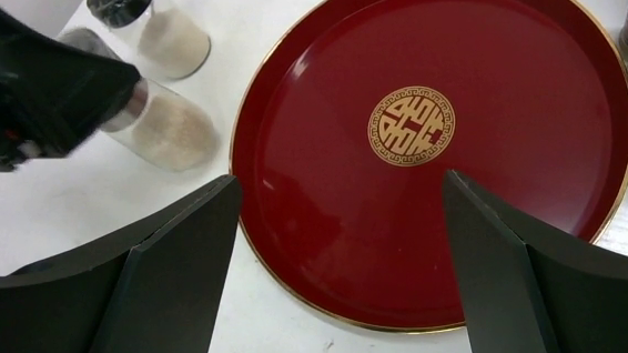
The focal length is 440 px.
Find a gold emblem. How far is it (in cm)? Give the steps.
Pixel: (411, 127)
Opposite edges: (368, 126), (454, 126)
Apparent size = 454 - 368 = 86 px
True size ~ 6.9 cm
Distance = focal length * true size / apparent size = 440 * 6.9 / 86 = 35.3 cm
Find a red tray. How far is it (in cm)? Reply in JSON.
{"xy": [435, 67], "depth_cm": 36.3}
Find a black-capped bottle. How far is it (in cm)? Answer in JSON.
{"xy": [169, 43], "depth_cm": 43.4}
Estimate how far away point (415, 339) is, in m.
0.279
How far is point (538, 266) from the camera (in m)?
0.072
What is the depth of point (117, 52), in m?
0.540
